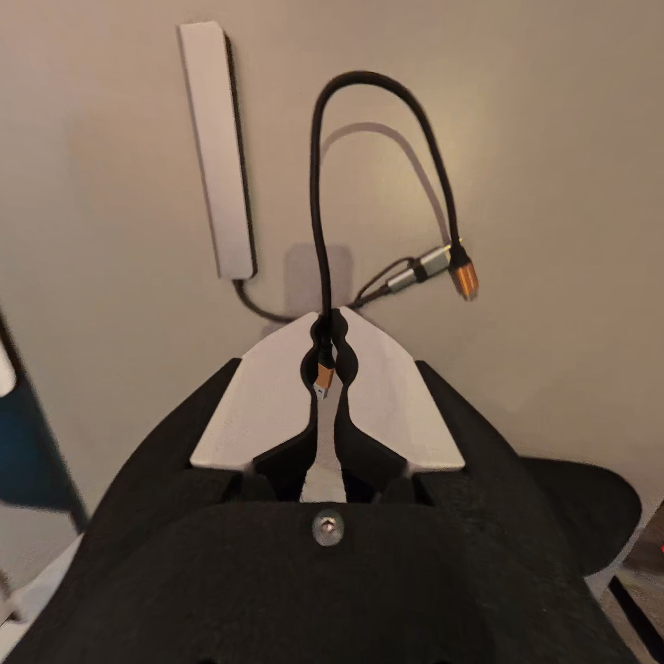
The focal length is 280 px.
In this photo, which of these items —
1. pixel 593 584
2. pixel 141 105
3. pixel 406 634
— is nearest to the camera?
pixel 406 634

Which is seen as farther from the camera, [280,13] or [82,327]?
[82,327]

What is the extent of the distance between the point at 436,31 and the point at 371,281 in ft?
0.447

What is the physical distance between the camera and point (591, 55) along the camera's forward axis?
5.69 inches

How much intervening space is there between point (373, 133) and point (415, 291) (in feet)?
0.333

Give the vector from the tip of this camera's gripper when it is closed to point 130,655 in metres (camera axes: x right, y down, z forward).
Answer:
(-0.025, 0.051, -0.107)

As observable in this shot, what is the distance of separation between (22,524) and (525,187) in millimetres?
638

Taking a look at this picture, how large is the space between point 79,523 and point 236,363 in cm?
43.4

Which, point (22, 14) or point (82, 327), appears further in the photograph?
point (82, 327)

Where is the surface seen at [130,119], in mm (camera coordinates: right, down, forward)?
(-129, -136, 178)

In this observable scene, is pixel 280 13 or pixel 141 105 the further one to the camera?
pixel 141 105

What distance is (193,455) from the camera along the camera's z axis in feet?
0.212

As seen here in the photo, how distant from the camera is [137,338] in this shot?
0.776 feet

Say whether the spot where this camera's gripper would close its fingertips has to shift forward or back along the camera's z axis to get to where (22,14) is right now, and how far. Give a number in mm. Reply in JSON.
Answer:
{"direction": "forward", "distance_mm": 21}

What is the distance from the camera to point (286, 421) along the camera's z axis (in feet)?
0.240

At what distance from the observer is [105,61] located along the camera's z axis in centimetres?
16.9

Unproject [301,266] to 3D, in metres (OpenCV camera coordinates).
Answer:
(-0.022, -0.047, 0.200)

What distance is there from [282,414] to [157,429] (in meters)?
0.032

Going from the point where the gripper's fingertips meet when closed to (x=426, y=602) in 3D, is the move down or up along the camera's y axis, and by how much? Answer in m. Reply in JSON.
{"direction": "down", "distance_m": 0.048}

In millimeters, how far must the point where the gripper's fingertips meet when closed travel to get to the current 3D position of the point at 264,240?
90

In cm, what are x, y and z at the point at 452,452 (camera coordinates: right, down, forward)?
(2.9, 2.9, 6.6)

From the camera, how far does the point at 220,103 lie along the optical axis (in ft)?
0.540

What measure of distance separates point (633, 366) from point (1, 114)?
0.467 meters

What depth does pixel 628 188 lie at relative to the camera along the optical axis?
16.3cm

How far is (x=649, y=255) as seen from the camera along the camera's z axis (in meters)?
0.174

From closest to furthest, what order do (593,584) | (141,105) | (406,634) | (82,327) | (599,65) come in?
(406,634), (599,65), (141,105), (82,327), (593,584)

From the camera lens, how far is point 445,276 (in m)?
0.192
